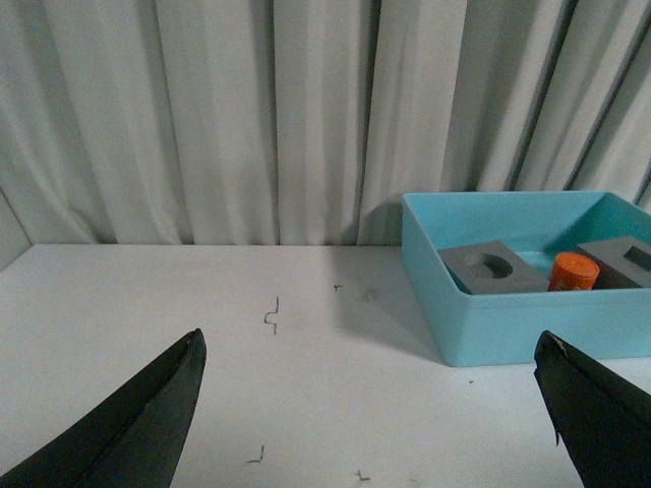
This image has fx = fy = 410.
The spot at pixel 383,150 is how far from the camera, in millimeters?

537 millimeters.

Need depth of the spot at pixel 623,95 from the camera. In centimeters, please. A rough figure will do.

52 centimeters.

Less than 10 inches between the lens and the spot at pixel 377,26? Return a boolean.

False

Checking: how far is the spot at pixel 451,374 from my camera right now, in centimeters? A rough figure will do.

43 centimeters.

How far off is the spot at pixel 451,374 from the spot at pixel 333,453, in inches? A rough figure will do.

6 inches.

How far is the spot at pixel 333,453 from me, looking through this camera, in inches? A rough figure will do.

14 inches.

